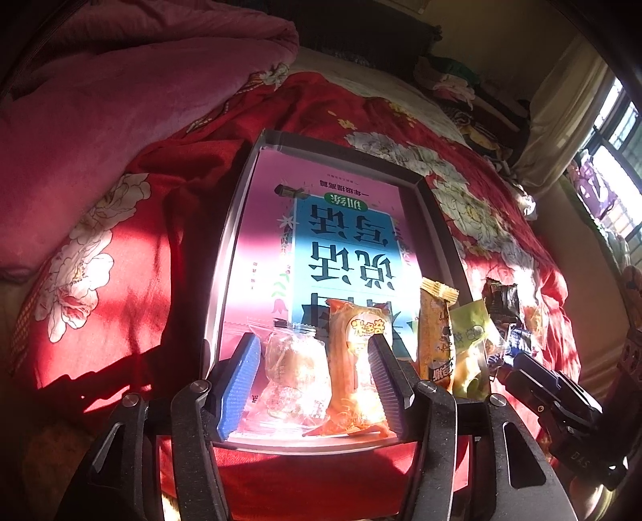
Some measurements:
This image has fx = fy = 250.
Looking at this photo, what's the depth of the surface at (x=257, y=301) in centimeters? Format: JSON
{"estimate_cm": 17.6}
Can you tell how far the surface at (x=324, y=116) is from the camera in centimeters? Format: JSON
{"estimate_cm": 36.7}
What's farther from the viewpoint: the surface at (x=212, y=175) or the surface at (x=516, y=164)? Format: JSON
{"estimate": "surface at (x=516, y=164)"}
Depth of the surface at (x=358, y=352) from the viewer in centimeters? Format: JSON
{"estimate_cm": 15.4}
Give me the depth of the surface at (x=294, y=278). [centimeters] Format: JSON
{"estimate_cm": 19.5}
